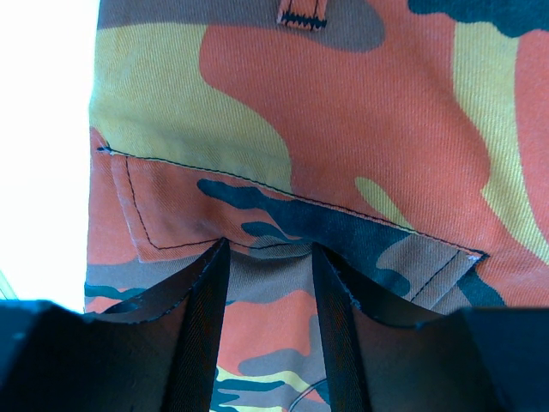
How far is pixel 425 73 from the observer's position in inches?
2.98

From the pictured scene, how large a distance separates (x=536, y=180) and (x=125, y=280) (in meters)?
0.167

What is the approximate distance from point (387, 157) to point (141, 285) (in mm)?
131

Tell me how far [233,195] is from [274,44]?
0.053 meters

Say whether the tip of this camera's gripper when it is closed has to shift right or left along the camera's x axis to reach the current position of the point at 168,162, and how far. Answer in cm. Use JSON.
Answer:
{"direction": "left", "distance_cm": 3.3}

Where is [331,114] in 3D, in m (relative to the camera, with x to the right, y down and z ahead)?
(0.016, -0.026, 0.086)

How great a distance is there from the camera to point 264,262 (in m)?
0.139

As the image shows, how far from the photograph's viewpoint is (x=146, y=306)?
7.4 centimetres

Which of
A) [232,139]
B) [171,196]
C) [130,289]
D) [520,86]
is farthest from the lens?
[130,289]

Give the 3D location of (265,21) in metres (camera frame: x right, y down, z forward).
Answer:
(-0.001, -0.046, 0.077)

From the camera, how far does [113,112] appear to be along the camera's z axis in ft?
0.344

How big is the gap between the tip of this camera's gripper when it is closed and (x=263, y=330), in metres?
0.048

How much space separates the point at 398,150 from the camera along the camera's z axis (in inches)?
3.43

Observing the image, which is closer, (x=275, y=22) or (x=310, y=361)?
(x=275, y=22)

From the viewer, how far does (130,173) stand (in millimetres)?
121

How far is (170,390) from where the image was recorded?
68 mm

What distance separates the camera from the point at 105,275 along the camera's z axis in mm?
165

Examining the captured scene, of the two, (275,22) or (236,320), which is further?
(236,320)

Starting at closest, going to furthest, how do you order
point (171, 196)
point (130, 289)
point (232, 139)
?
1. point (232, 139)
2. point (171, 196)
3. point (130, 289)

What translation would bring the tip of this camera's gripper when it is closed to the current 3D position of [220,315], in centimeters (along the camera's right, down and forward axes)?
(-1.5, 1.7, -3.5)

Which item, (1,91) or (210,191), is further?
(1,91)

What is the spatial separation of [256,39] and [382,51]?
0.030m

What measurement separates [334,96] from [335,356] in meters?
0.068

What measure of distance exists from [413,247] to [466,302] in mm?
30

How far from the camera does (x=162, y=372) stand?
0.200ft

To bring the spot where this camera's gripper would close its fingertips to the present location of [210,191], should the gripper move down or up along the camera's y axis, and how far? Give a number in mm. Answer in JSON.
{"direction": "up", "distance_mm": 26}

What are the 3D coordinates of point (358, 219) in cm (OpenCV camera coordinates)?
(2.8, 0.2, 10.5)
